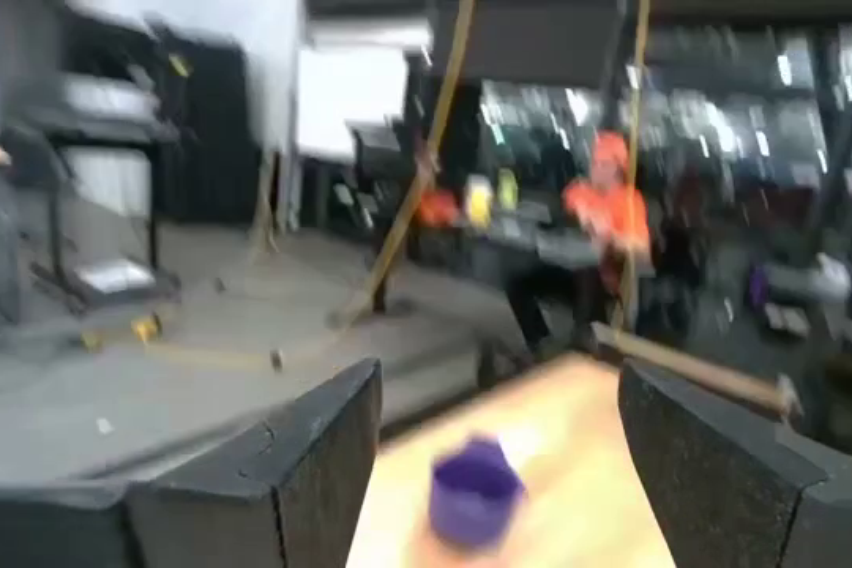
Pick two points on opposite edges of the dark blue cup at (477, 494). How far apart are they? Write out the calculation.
Real size ≈ 8.2 cm
Edges: (430, 522), (514, 473)
Size in the image = sqrt((514 - 430)^2 + (522 - 473)^2) = 97 px
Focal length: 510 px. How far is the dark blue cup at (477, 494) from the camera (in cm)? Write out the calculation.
Distance = focal length * real size / size in the image = 510 * 8.2 / 97 = 43.1 cm
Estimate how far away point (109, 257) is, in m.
3.393
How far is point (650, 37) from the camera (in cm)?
303.1
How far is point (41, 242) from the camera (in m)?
3.071
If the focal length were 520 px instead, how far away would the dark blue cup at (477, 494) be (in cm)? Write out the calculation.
Distance = focal length * real size / size in the image = 520 * 8.2 / 97 = 44.0 cm
